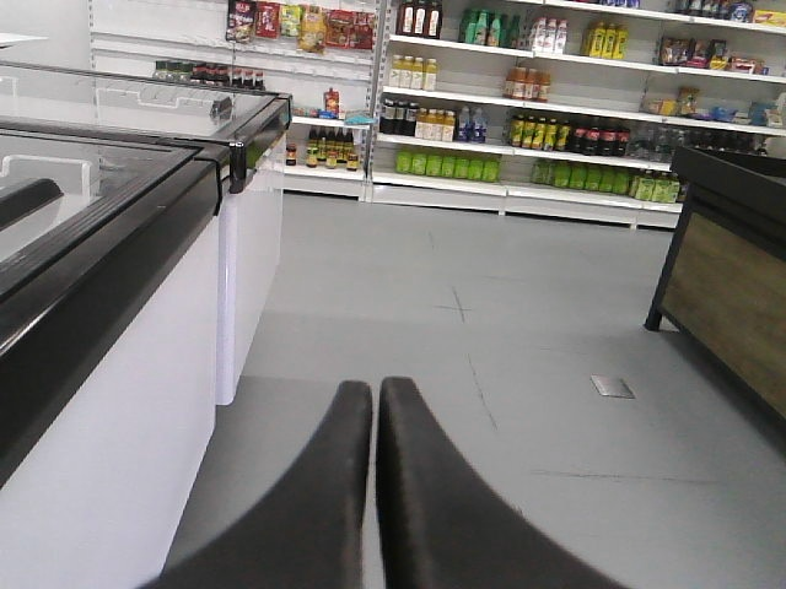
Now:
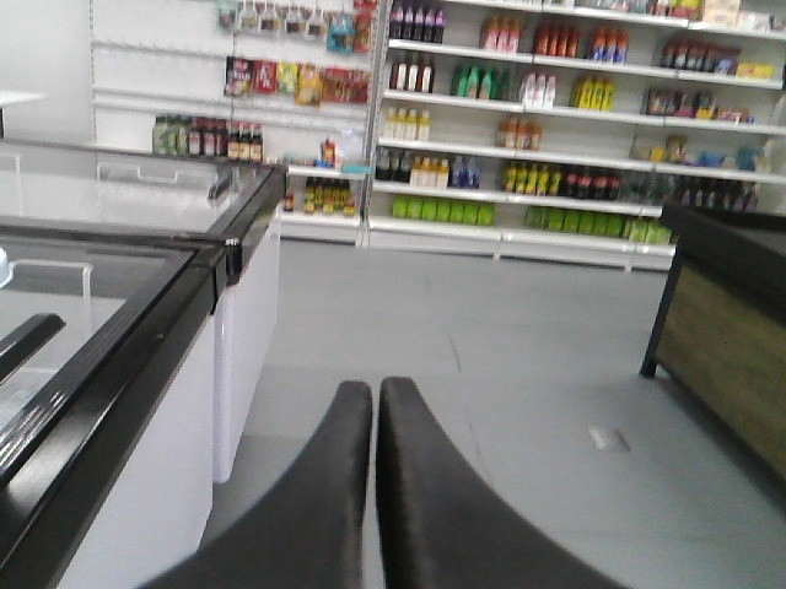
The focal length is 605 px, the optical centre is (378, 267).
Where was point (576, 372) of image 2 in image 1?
[580, 321]
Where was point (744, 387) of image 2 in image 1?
[752, 331]
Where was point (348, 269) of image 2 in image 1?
[351, 220]
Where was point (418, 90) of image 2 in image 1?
[425, 35]
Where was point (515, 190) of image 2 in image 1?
[522, 144]
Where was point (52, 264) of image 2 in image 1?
[48, 157]
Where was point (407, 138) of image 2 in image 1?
[412, 87]
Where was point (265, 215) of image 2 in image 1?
[270, 131]
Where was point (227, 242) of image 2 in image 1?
[232, 144]
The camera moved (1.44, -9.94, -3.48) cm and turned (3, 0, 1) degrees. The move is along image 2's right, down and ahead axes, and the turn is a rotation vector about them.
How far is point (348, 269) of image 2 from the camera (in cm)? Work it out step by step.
Same point in image 1: (351, 220)
Lens distortion: small
With the camera's turn undone = (351, 220) rotated by (-3, 0, -1) degrees = (351, 252)
Shift in y = 252 − 269 = -17 px
Pixels from centre = 252 − 267 = -15 px
Depth = (focal length × move down − pixels from centre × move ahead) ÷ shift = (605 × (-9.94) − (-15) × (-3.48)) ÷ (-17) = (-6013.7 − 52.2) ÷ (-17) = -6065.9 ÷ (-17) = 356.8 cm
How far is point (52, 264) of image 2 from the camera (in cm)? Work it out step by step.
Same point in image 1: (48, 157)
Lens distortion: small
With the camera's turn undone = (48, 157) rotated by (-3, 0, -1) degrees = (49, 195)
Shift in y = 195 − 264 = -69 px
Pixels from centre = 195 − 267 = -72 px
Depth = (focal length × move down − pixels from centre × move ahead) ÷ shift = (605 × (-9.94) − (-72) × (-3.48)) ÷ (-69) = (-6013.7 − 250.56) ÷ (-69) = -6264.26 ÷ (-69) = 90.8 cm
